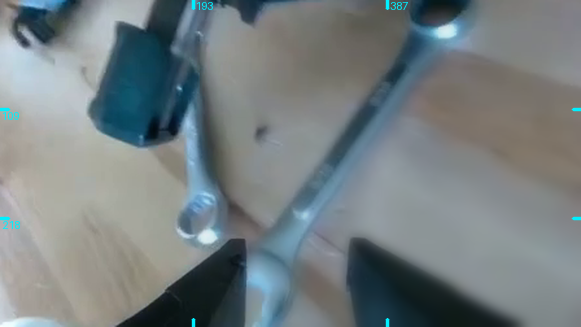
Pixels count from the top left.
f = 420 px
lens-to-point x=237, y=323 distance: 9 cm
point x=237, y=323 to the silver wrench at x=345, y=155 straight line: 8 cm
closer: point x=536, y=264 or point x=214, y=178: Point x=536, y=264
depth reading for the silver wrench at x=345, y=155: 15 cm
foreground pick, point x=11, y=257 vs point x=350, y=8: Point x=350, y=8
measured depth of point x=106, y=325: 17 cm
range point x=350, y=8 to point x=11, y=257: 22 cm
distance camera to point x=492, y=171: 13 cm
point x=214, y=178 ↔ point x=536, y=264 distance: 12 cm
